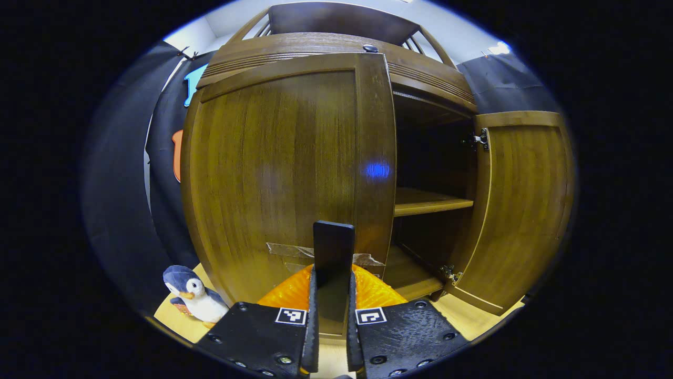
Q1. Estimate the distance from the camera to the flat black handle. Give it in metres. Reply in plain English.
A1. The flat black handle sits about 0.109 m away.

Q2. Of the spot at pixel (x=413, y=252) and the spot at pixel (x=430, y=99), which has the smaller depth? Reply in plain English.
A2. The spot at pixel (x=430, y=99) is closer.

